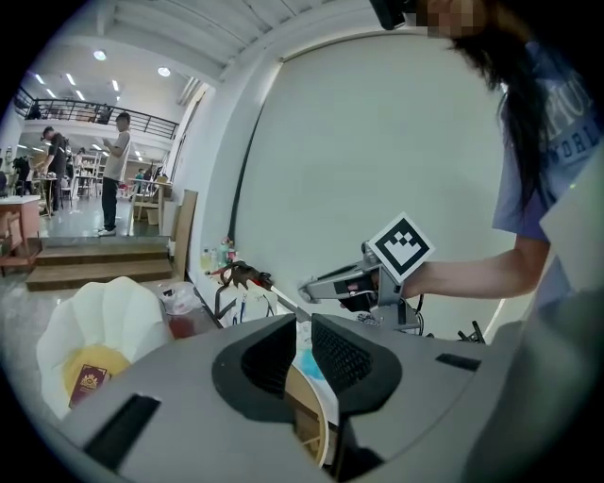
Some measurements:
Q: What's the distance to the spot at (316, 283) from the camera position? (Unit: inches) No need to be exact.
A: about 9 in
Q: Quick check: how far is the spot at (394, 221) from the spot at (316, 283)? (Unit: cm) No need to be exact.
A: about 14 cm
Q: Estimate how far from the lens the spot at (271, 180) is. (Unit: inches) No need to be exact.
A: about 35 in
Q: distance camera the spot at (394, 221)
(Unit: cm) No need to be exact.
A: about 16 cm
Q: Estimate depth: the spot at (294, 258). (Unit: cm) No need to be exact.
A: about 79 cm
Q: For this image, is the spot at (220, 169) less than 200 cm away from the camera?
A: yes
